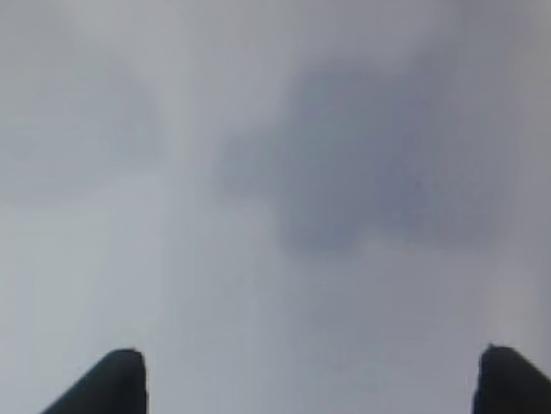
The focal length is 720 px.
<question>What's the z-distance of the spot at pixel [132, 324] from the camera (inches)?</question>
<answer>That's 9 in.</answer>
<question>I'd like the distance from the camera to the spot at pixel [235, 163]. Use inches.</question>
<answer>About 9 in.</answer>
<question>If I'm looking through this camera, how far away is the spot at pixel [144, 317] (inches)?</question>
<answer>Roughly 9 in from the viewpoint.</answer>
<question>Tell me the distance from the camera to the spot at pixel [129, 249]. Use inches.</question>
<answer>9 in, roughly.</answer>
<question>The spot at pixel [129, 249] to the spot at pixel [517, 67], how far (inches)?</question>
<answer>I get 6 in.</answer>
